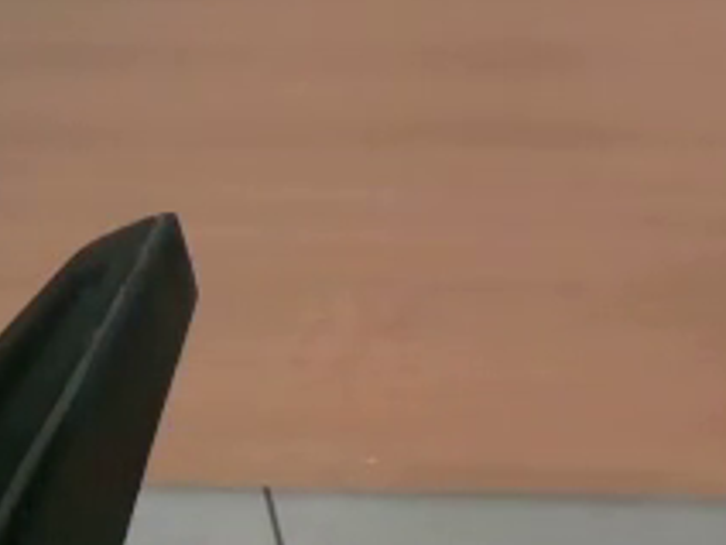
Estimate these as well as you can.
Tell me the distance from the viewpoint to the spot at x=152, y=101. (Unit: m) approx. 0.714m
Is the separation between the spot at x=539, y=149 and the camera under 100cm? yes
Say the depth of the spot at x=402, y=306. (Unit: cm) approx. 52.3cm
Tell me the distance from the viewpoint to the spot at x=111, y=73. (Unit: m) approx. 0.751m
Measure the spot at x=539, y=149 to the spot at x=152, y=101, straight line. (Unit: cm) approx. 24.7cm
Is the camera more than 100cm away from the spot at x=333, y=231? no
